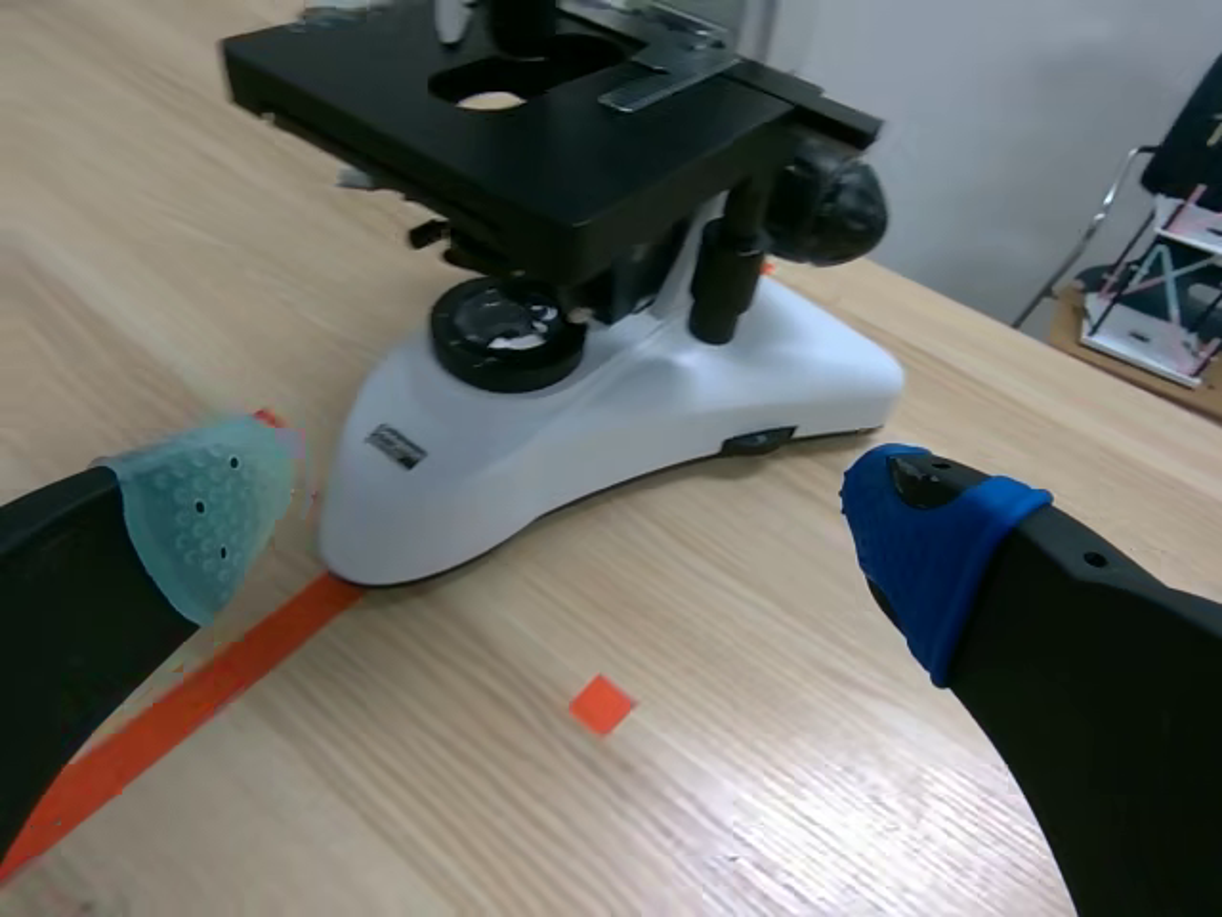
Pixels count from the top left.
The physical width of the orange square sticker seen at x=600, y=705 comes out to 0.018 m.
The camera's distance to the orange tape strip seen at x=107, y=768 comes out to 0.246 m.
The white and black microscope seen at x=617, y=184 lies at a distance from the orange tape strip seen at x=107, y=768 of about 0.250 m.
